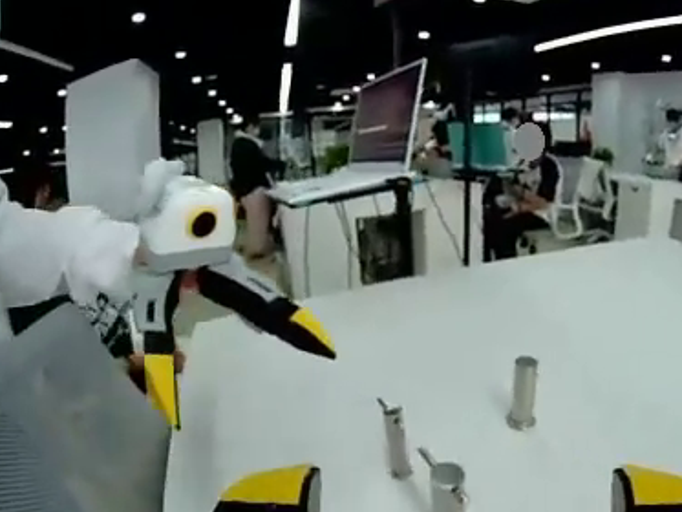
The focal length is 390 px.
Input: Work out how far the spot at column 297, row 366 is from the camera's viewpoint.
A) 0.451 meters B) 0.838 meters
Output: A
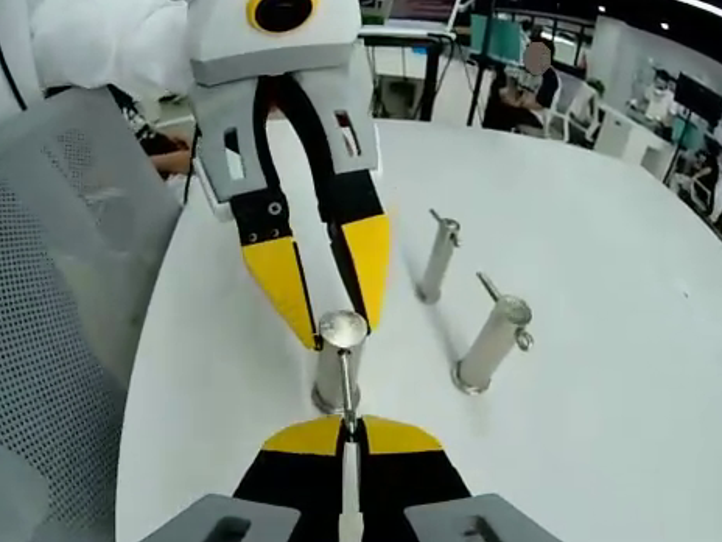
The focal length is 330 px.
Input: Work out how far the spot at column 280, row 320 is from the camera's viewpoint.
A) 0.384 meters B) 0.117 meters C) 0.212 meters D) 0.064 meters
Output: C
